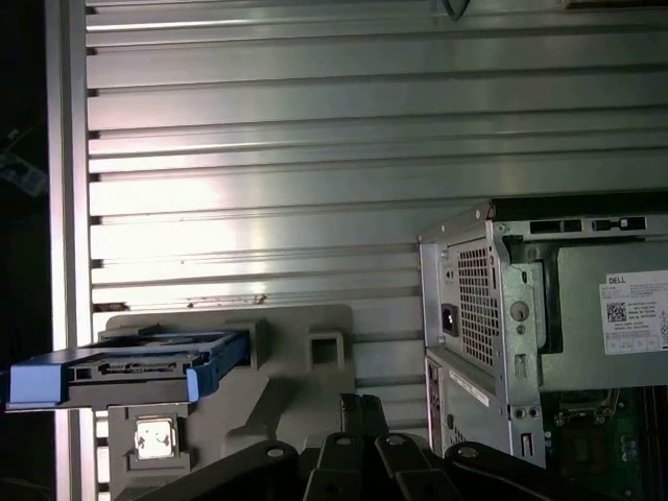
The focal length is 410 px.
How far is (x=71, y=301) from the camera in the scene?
14.63 inches

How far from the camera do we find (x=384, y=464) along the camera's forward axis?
10.2 cm

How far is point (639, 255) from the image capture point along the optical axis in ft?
0.717

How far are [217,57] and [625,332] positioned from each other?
38.5cm

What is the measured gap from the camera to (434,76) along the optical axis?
1.265ft

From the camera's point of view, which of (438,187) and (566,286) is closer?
(566,286)

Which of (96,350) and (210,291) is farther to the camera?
(210,291)

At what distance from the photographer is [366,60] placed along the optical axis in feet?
1.264

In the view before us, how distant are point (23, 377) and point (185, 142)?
23.8cm

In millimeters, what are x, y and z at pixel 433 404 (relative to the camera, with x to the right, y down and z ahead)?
(83, 125, 345)

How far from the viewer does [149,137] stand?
1.241 feet

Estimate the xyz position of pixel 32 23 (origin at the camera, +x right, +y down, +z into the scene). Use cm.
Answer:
(-90.3, -69.7, 122.5)

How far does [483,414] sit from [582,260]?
10.1cm

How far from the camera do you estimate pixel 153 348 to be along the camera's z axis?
0.252m

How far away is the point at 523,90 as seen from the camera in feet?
1.268

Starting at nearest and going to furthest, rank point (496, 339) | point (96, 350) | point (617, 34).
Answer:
point (496, 339)
point (96, 350)
point (617, 34)

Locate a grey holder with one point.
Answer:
(304,356)

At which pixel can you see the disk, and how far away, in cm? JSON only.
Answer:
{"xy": [130, 365], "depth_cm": 21.8}

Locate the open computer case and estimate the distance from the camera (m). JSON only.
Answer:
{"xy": [501, 314], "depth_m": 0.202}

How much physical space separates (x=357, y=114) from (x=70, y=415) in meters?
0.377
